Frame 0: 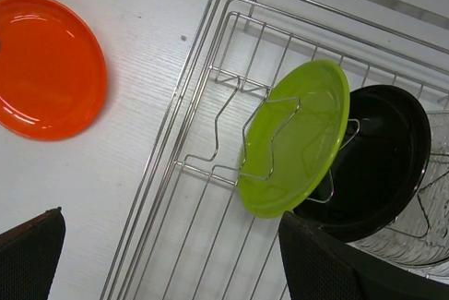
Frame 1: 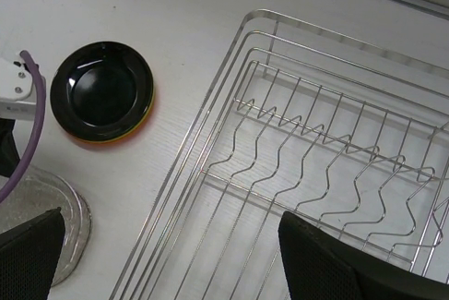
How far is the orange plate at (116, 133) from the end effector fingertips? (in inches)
14.5 inches

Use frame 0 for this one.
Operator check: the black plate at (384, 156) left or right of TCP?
right

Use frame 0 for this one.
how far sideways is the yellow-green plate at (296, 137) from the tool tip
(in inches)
right: 4.0 inches

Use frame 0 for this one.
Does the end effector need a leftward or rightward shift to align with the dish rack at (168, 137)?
left

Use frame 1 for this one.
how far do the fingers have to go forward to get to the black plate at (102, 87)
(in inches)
13.8 inches

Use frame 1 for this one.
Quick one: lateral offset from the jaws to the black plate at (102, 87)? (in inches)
left: 4.6 inches

